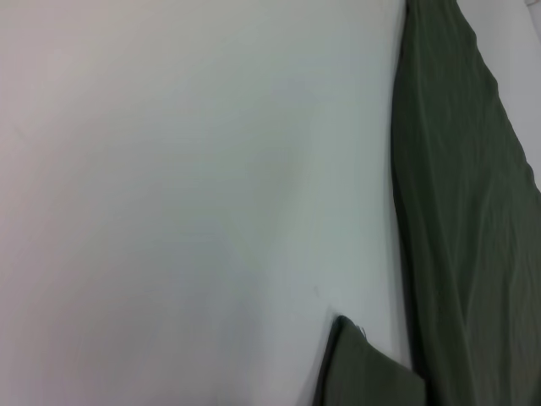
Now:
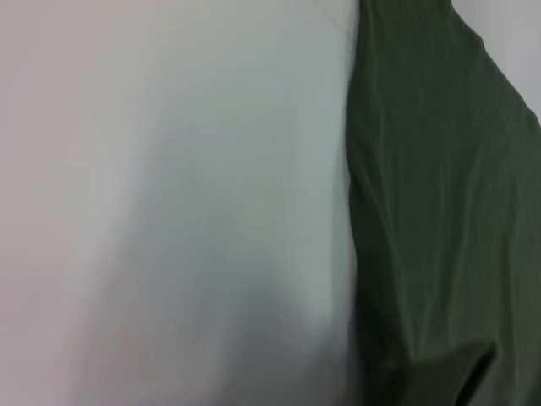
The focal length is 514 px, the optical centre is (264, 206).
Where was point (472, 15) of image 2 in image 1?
[489, 61]
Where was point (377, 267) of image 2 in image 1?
[405, 263]
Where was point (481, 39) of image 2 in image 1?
[496, 83]
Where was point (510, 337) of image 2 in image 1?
[506, 376]
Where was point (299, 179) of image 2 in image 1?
[345, 149]
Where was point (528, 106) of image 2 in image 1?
[527, 160]
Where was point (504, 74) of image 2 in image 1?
[510, 125]
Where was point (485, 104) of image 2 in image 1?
[496, 145]
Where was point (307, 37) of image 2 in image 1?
[362, 17]
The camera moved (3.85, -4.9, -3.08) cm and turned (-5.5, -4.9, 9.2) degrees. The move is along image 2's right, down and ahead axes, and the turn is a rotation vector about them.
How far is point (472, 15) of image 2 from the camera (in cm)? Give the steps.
Same point in image 1: (489, 61)
Lens distortion: small
Corrected for the turn = (489, 61) rotated by (5.5, 4.9, -9.2) degrees = (520, -42)
Shift in y = -42 − 15 = -57 px
Pixels from centre = -42 − 206 = -248 px
Depth = (focal length × move down − pixels from centre × move ahead) ÷ shift = (514 × (-4.9) − (-248) × (-3.08)) ÷ (-57) = (-2518.6 − 763.84) ÷ (-57) = -3282.44 ÷ (-57) = 57.6 cm
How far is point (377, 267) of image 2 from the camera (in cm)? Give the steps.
Same point in image 1: (405, 263)
Lens distortion: small
Corrected for the turn = (405, 263) rotated by (5.5, 4.9, -9.2) degrees = (456, 187)
Shift in y = 187 − 267 = -80 px
Pixels from centre = 187 − 206 = -19 px
Depth = (focal length × move down − pixels from centre × move ahead) ÷ shift = (514 × (-4.9) − (-19) × (-3.08)) ÷ (-80) = (-2518.6 − 58.52) ÷ (-80) = -2577.12 ÷ (-80) = 32.2 cm
